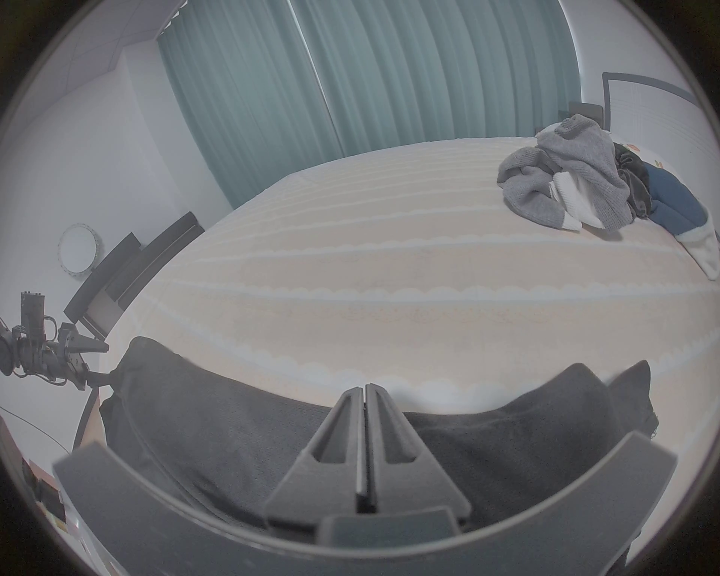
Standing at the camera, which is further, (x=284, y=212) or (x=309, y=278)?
(x=284, y=212)

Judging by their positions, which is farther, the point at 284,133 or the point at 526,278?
the point at 284,133

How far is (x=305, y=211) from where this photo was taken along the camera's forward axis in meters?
0.410

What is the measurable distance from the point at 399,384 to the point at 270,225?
1.440 ft

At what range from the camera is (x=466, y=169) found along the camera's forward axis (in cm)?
35.9

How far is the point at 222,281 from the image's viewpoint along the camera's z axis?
293mm

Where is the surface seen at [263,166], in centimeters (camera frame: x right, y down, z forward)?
(-84.9, -107.2, 143.5)

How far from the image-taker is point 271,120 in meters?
1.082

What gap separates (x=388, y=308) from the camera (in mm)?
157

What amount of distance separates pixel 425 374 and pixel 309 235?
266 mm

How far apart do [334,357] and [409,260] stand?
117mm

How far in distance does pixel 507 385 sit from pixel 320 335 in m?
0.138

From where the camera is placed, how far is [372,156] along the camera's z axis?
0.790 meters

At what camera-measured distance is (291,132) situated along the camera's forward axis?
1.127 metres

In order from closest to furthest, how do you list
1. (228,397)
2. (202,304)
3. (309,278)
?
(228,397), (309,278), (202,304)

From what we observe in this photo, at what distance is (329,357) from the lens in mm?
140

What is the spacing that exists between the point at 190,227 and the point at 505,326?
2.492m

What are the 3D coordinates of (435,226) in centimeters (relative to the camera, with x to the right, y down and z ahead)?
(9.3, -7.5, 22.3)

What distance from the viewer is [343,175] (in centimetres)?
59.7

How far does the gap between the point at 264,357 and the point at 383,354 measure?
104 millimetres

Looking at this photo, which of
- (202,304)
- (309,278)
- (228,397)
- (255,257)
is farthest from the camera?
(255,257)

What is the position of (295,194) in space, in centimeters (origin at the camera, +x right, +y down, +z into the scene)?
(-21.4, -31.0, 59.2)

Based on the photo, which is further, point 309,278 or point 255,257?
point 255,257
